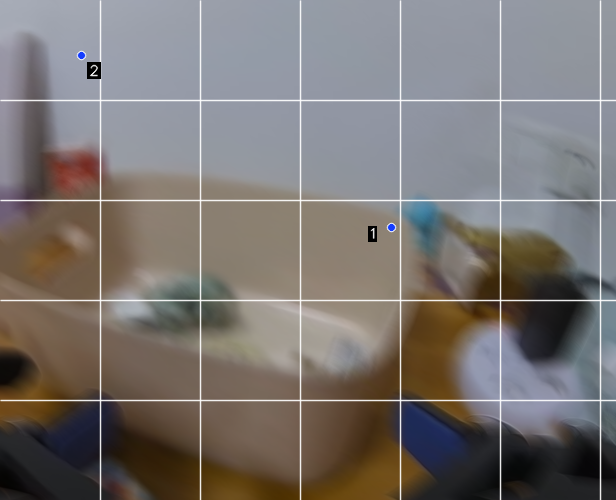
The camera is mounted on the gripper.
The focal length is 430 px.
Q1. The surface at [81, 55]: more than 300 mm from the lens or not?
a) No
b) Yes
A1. b

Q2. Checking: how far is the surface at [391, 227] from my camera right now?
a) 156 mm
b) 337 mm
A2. b

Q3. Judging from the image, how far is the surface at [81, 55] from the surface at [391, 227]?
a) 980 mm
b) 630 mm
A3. b

